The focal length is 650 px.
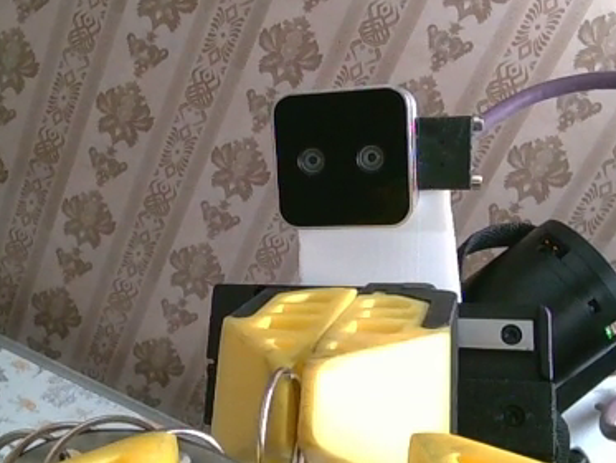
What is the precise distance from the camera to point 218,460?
124 mm

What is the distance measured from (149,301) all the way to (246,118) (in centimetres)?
25.5

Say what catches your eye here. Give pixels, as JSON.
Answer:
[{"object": "keyring", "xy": [273, 439]}]

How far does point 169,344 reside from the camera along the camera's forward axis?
78.5cm

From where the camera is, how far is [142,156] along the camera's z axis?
2.342 feet

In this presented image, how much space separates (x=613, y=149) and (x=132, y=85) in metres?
0.505

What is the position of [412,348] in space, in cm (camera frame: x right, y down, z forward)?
(2.0, 2.2, 12.4)

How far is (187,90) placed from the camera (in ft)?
2.247

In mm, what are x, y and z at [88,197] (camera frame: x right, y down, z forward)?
(-256, -39, 738)

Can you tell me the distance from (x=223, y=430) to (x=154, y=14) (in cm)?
61.6

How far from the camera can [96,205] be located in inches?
29.11

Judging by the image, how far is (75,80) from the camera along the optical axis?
69.6 cm

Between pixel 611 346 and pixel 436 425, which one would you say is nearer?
pixel 436 425

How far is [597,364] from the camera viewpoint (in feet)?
0.875

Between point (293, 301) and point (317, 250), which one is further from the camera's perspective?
point (317, 250)

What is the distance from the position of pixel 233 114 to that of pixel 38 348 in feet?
1.321

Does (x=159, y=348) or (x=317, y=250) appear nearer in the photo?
(x=317, y=250)

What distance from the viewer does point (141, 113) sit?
69.9 cm
